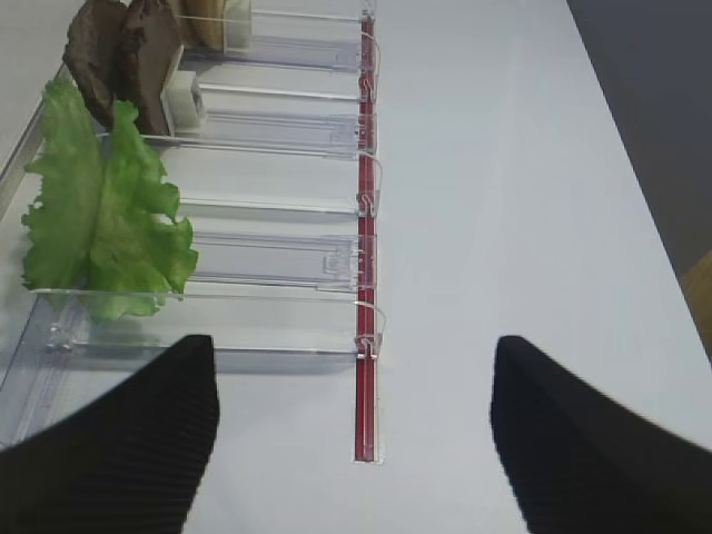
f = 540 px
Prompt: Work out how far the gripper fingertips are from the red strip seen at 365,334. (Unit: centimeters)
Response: 19.3 cm from the fingertips.

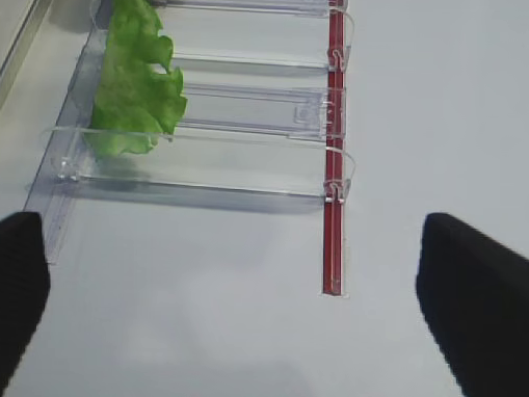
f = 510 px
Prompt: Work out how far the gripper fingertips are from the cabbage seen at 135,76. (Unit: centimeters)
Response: 17.9 cm from the fingertips.

